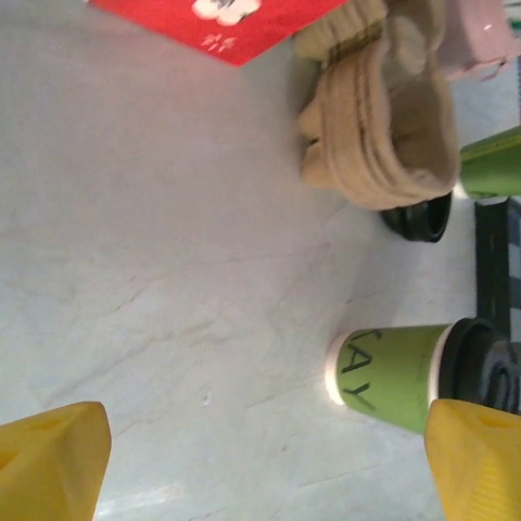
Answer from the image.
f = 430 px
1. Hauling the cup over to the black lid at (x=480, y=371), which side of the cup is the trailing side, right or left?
Left.
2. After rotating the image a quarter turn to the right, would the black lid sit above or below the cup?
Below.
